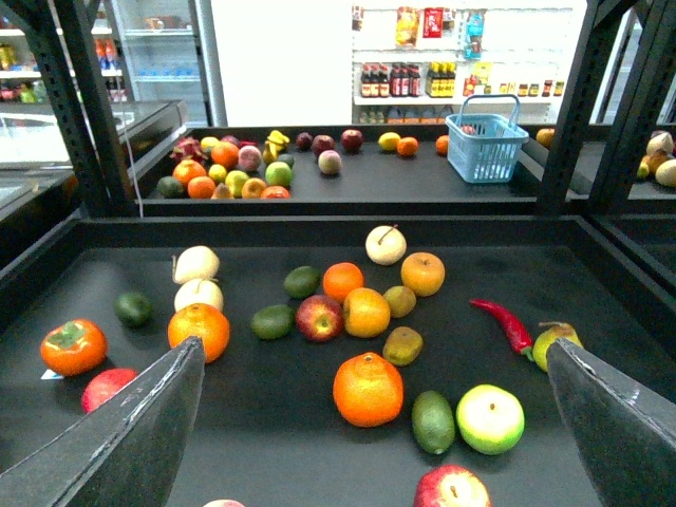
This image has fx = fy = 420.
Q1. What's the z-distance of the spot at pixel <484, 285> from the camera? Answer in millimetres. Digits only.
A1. 858

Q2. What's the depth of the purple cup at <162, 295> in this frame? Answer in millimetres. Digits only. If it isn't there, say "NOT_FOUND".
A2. NOT_FOUND

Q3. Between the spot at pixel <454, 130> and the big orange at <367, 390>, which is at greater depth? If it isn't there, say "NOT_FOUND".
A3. spot at pixel <454, 130>

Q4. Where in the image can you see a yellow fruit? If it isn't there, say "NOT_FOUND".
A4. <367, 312>

